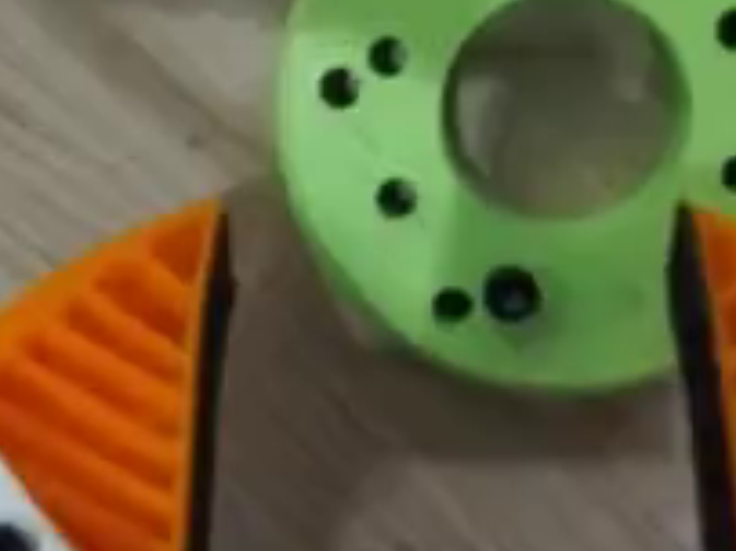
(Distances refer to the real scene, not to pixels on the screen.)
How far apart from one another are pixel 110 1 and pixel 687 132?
99mm

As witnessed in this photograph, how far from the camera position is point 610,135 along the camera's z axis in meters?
0.22

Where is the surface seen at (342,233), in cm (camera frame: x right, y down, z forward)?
(-0.4, -0.7, 20.7)

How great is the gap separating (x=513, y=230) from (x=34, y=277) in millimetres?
85

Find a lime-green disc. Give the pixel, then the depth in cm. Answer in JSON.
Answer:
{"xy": [567, 103], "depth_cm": 21.7}

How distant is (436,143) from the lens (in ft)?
0.67

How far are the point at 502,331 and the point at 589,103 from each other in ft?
0.14

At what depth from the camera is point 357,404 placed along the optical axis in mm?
230

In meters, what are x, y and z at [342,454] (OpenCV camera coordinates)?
(-0.004, 0.031, 0.231)

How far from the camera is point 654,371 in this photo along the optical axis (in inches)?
8.01

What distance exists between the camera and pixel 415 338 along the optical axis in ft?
0.68

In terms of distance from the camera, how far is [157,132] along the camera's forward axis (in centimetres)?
22.8

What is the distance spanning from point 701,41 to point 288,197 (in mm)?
74

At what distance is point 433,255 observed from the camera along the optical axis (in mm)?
206

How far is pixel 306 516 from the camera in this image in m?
0.23
